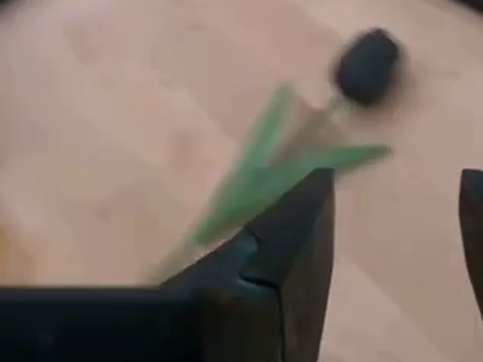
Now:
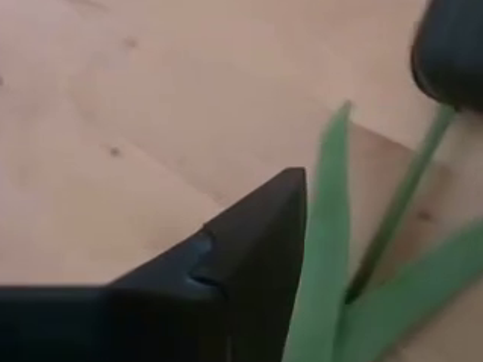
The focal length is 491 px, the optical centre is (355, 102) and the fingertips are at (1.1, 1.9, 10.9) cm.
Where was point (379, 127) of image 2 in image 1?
[304, 95]
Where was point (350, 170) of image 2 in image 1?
[284, 111]
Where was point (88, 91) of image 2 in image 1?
[160, 46]
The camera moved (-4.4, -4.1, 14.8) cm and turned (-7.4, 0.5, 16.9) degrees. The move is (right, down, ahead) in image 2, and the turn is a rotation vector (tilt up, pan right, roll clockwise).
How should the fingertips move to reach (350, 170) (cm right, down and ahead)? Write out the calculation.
In image 1: (284, 111)
Lens distortion: small
With the camera's turn undone = (284, 111) rotated by (7.4, -0.5, -16.9) degrees = (276, 69)
Parallax in y = 69 - 170 = -101 px
Pixels from centre = 69 - 102 = -33 px
Depth = (focal length × move down - pixels from centre × move ahead) / parallax = (491 × (-4.1) - (-33) × 14.8) / (-101) = (-2013.1 - (-488.4)) / (-101) = -1524.7 / (-101) = 15.1 cm
Right of the camera = (x - centre x) × depth / focal length = (350 - 355) × 15.1 / 491 = -0.2 cm
Down from the camera = (y - centre y) × depth / focal length = (170 - 102) × 15.1 / 491 = 2.1 cm
Offset = (right, down, depth) - fingertips = (-0.2, 2.1, 15.1) - (1.1, 1.9, 10.9) = (-1.3, 0.2, 4.2) cm
Would closing now pinch that exact spot? no
